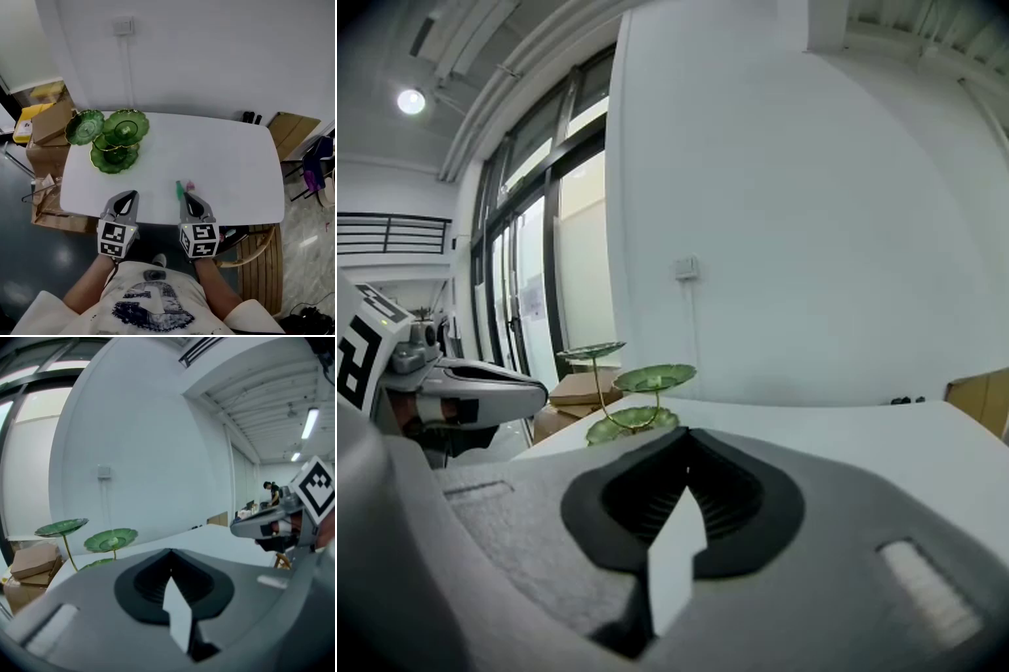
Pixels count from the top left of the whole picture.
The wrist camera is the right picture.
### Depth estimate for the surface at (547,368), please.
I'd say 173.1cm.

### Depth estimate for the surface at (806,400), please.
I'd say 61.7cm.

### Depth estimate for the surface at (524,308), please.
I'd say 180.1cm.

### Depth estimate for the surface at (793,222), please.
I'd say 55.4cm.

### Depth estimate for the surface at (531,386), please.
I'd say 15.4cm.

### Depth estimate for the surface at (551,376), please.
I'd say 172.7cm.

